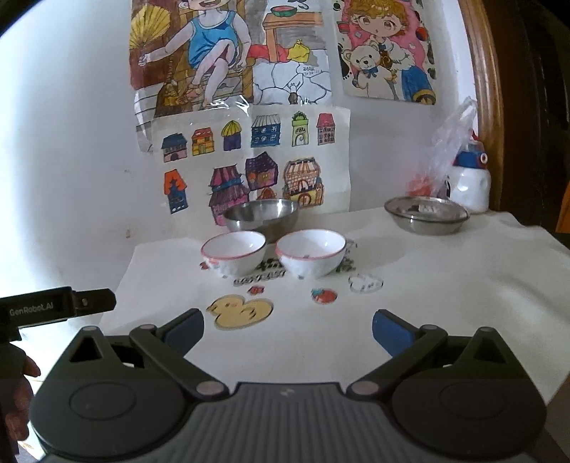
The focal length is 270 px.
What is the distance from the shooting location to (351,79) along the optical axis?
448 millimetres

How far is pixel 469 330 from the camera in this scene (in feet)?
0.68

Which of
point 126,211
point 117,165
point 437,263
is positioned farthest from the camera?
point 126,211

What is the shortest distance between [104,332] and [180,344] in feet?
0.78

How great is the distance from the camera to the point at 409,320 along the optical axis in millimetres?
239

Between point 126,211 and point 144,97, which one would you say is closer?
point 144,97

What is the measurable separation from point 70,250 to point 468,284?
740 mm

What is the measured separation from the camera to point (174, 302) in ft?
0.99

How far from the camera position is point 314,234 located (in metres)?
0.38

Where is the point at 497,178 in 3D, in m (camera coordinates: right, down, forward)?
(0.502, -0.167, 0.471)

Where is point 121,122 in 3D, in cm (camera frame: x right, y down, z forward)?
(-31.5, -23.6, 38.3)

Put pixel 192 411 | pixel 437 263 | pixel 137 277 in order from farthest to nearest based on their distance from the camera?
pixel 137 277, pixel 437 263, pixel 192 411

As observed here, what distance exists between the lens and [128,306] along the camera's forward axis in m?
0.30

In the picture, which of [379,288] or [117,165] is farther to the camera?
[117,165]

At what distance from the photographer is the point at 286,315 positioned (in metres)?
0.27

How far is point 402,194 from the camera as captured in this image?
1.895ft

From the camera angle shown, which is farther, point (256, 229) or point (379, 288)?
point (256, 229)

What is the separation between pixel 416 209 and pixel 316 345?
0.37 m

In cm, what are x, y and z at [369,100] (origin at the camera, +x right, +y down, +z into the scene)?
(17.1, -31.0, 47.6)

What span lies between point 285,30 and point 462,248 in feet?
1.66

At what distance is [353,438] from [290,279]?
0.971ft

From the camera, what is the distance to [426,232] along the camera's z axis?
40.7cm

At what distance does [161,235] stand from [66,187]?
0.816ft
